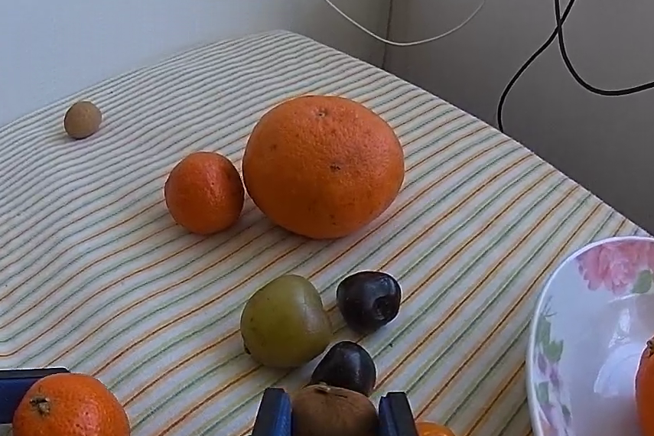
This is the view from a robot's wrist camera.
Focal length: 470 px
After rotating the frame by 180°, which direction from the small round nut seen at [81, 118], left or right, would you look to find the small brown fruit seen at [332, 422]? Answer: Left
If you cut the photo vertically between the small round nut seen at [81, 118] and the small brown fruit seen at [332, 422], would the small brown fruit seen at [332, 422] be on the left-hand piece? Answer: No
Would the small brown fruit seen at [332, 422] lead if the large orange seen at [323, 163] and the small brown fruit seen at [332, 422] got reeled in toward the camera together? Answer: Yes
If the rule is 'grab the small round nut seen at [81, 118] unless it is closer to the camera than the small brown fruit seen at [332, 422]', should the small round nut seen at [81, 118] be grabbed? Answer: Yes
